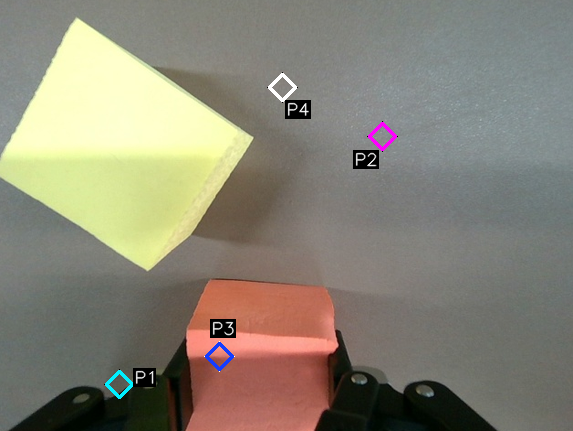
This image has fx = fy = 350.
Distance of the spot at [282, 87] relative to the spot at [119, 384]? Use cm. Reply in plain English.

They're about 18.5 cm apart.

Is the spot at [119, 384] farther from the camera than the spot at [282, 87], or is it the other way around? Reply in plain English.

The spot at [119, 384].

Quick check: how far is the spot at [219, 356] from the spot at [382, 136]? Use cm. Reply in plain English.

Looks like 12.5 cm.

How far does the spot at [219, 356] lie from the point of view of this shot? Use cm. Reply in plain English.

13.0 cm from the camera.

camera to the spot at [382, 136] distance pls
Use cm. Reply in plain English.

I'd say 17.5 cm.

